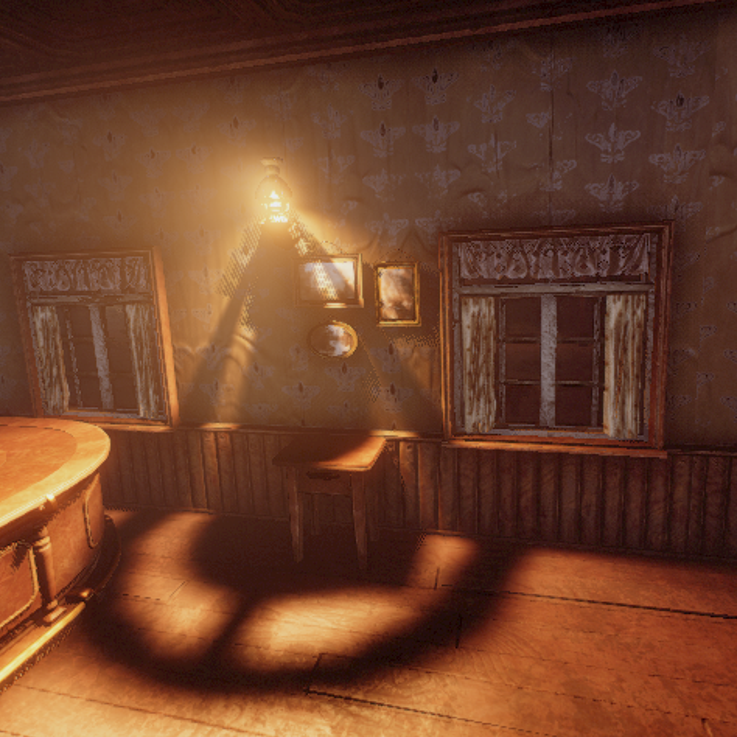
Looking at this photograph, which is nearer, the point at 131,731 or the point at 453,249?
the point at 131,731

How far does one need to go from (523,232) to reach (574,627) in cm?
258

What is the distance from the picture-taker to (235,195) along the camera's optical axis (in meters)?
4.03

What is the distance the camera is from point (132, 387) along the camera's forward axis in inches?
389

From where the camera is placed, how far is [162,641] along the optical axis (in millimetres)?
3259

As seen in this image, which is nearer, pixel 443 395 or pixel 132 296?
pixel 443 395

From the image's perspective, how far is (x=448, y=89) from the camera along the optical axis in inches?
135

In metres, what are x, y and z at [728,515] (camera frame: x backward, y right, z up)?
(-3.57, 2.59, -1.04)

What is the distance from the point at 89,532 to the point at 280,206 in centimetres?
270

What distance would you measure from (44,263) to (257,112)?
2.48m

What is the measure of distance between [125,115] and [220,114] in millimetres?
890

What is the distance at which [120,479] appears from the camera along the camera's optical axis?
4.97 meters

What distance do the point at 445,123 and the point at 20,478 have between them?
3.75 meters

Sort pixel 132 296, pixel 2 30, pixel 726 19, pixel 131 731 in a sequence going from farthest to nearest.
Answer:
pixel 132 296
pixel 2 30
pixel 726 19
pixel 131 731

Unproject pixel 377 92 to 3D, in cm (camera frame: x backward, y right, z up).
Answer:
(-356, 7, 206)

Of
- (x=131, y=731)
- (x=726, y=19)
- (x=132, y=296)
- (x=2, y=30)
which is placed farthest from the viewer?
(x=132, y=296)

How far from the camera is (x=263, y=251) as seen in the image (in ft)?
13.4

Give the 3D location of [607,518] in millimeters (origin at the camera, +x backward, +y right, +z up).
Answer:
(-3810, 1815, -1123)

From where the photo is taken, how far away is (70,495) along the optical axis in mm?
3431

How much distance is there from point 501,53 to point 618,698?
3.95 metres

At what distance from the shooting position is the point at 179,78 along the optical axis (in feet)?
12.6

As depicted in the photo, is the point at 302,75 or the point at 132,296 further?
the point at 132,296

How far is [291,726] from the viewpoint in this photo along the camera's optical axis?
2.64 metres
